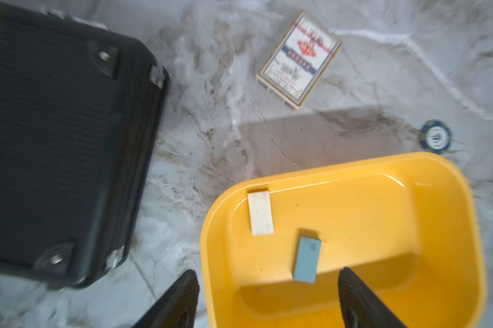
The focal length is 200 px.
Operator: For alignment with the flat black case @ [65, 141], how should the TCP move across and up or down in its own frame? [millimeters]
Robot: 163 mm to the left and 32 mm up.
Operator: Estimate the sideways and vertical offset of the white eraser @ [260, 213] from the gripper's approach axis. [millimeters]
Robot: 10 mm to the left and 53 mm down.
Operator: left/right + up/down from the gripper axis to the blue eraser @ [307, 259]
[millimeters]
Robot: 42 mm to the right and 95 mm down.
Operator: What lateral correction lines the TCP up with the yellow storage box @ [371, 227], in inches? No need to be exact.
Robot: 5 in to the right.
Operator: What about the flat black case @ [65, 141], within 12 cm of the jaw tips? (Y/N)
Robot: N.
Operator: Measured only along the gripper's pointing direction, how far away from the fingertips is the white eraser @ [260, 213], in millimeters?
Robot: 108 mm.
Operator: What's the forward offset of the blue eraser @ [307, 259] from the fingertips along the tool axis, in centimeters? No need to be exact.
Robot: 9 cm.
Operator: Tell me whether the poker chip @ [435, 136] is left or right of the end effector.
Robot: Right.
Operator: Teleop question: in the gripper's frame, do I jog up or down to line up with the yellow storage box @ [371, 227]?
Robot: Down.
